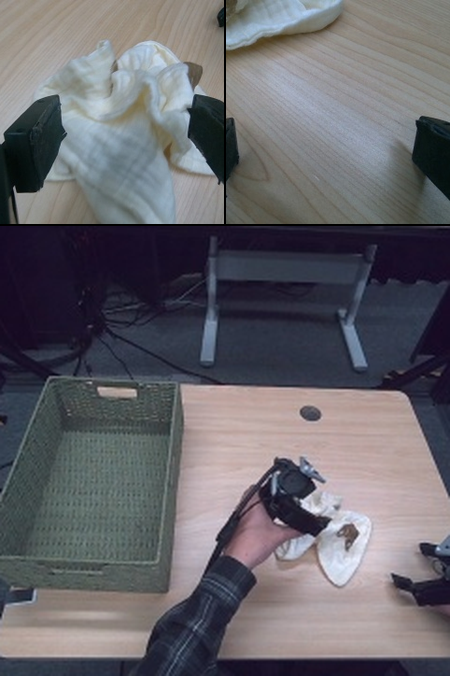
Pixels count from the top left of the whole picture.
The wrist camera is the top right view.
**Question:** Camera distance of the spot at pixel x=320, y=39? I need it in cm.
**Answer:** 13.6 cm

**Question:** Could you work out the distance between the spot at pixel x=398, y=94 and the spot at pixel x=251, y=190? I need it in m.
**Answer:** 0.094 m

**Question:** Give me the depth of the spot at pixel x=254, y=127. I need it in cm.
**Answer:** 10.0 cm

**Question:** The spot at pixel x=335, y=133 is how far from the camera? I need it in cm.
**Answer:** 10.5 cm

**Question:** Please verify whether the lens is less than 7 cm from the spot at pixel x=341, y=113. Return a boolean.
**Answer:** false

